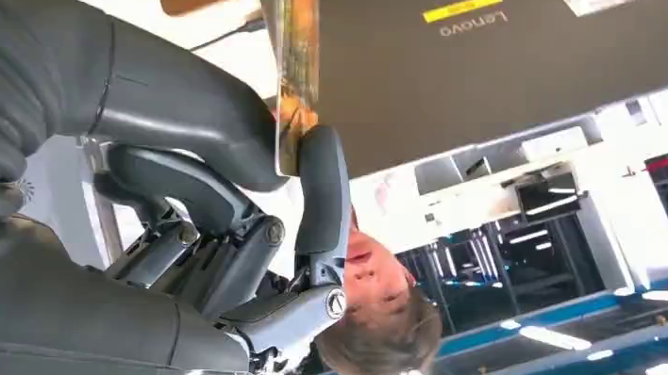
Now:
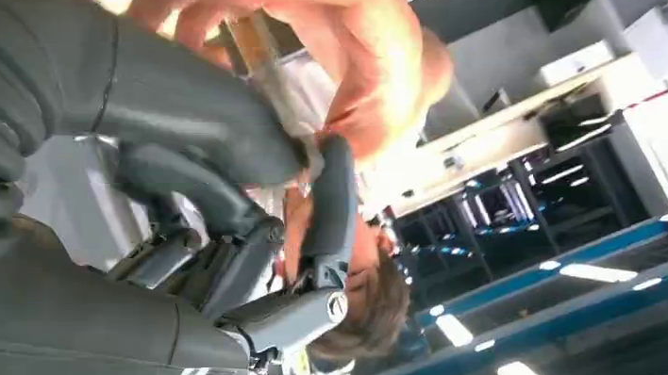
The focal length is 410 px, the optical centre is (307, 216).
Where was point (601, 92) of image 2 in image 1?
[574, 172]
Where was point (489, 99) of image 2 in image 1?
[473, 164]
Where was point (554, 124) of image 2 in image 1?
[529, 195]
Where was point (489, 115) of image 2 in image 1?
[471, 179]
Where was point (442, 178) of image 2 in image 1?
[420, 231]
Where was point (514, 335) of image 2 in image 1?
out of view
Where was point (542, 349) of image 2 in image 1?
out of view
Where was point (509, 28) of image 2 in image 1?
hidden
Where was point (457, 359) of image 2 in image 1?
out of view
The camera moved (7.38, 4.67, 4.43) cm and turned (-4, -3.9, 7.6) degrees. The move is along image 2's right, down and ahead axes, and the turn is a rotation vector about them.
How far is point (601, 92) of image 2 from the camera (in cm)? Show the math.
Same point in image 1: (574, 172)
Lens distortion: small
With the camera's turn undone = (574, 172) rotated by (4, 3.9, -7.6) degrees = (609, 101)
Shift in y = 101 - 92 = 9 px, too small to triangulate
Depth ≈ 246.9 cm
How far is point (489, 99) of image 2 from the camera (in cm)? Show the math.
Same point in image 1: (473, 164)
Lens distortion: small
With the camera's turn undone = (473, 164) rotated by (4, 3.9, -7.6) degrees = (498, 108)
Shift in x = 498 - 489 = 9 px, too small to triangulate
Depth ≈ 244.3 cm
